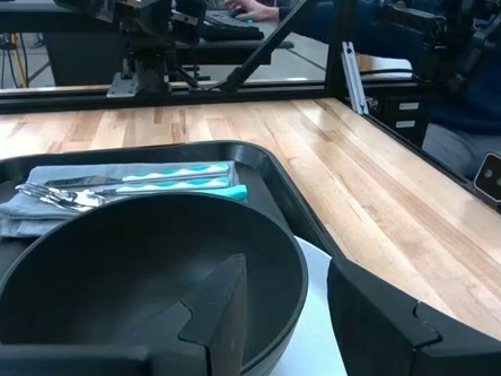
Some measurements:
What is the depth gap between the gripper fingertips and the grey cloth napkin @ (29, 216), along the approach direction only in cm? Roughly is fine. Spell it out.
Twenty-two centimetres
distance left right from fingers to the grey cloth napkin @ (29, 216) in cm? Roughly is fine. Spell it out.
Left by twenty-two centimetres
